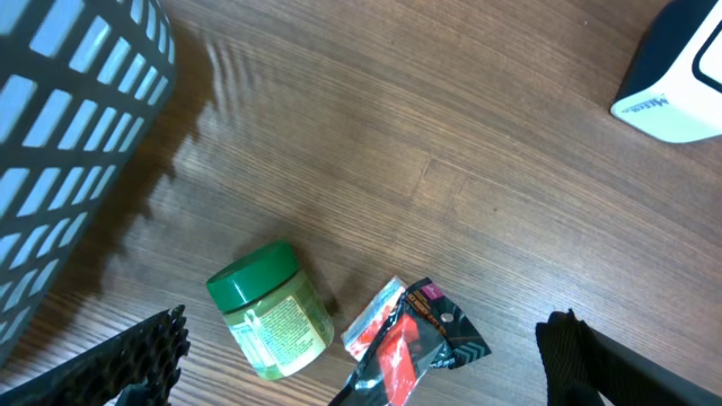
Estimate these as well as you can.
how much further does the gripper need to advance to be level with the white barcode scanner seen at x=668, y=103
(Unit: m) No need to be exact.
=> 0.24m.
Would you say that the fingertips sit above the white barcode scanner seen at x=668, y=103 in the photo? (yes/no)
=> No.
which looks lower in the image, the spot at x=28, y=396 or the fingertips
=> The spot at x=28, y=396.
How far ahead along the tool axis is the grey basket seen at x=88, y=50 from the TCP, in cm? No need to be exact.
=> 9cm.
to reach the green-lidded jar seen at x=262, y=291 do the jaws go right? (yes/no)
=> No.
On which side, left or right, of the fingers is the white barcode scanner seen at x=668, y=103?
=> Right.
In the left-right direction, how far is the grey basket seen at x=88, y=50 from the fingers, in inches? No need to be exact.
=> Left by 4in.
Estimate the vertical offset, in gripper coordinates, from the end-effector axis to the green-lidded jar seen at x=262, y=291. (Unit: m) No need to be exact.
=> Down by 0.09m.
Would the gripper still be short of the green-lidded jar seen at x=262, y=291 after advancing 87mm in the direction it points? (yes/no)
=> Yes.
